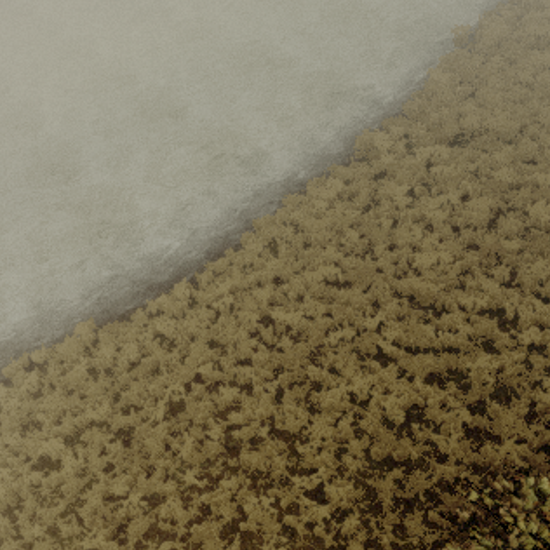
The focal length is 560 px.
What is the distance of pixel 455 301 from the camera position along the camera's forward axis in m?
14.1

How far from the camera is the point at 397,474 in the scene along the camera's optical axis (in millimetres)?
11318

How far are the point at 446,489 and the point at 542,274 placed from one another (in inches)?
223

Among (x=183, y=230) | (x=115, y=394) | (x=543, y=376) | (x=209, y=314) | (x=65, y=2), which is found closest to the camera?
(x=543, y=376)

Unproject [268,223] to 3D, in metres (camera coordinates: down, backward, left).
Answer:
(-1.54, -16.79, 0.31)

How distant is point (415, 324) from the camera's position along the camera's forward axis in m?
13.7

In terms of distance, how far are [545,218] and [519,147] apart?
2877mm

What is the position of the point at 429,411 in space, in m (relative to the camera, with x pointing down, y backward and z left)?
(2.75, -12.14, -2.95)

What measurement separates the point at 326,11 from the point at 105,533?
2533 cm

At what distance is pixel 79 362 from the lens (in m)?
14.0

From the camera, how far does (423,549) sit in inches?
417

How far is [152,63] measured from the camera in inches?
1057

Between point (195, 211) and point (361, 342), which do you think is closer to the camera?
point (361, 342)

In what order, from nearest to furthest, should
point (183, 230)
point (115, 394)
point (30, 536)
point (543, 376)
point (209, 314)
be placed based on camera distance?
point (30, 536) < point (543, 376) < point (115, 394) < point (209, 314) < point (183, 230)

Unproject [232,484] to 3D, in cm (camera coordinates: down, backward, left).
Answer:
(427, -1145, 95)

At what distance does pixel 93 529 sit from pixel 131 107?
60.9ft

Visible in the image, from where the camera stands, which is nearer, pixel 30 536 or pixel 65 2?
pixel 30 536

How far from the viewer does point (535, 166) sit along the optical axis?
55.0ft

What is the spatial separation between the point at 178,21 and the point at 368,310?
75.8ft

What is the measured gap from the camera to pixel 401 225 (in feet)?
51.4

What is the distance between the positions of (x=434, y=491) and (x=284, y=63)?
19.0 m

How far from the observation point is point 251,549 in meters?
10.7
